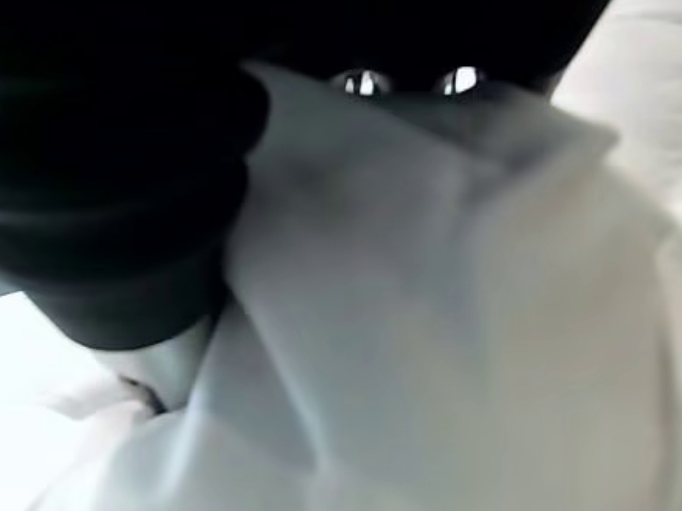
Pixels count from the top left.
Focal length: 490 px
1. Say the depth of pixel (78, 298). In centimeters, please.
8.4
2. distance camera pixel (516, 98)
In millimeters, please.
111
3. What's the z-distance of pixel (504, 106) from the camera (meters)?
0.111
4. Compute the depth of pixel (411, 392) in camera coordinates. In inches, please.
3.7
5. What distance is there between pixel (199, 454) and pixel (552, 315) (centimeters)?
8.1
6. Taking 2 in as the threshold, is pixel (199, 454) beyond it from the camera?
yes
